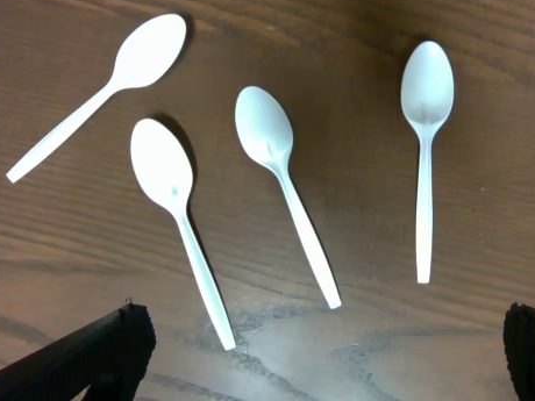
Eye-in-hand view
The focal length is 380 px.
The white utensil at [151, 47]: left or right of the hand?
left
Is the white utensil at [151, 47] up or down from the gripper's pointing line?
up
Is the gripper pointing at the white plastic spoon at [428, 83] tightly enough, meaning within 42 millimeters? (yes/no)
no
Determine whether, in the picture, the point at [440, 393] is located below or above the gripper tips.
below
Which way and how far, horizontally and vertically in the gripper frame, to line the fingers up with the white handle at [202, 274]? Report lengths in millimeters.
left 85 millimeters, down 96 millimeters
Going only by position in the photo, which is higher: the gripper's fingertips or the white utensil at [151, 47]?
the white utensil at [151, 47]
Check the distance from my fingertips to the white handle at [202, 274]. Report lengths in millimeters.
191 millimeters
